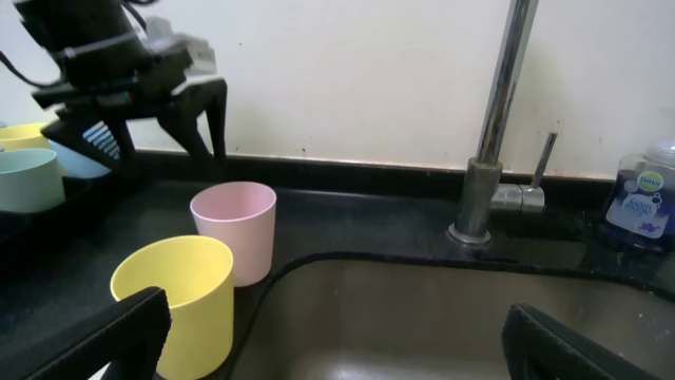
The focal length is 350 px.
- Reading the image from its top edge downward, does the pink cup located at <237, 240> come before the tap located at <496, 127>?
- no
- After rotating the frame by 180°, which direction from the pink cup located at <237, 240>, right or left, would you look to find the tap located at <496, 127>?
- left
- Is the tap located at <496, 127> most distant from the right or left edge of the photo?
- left
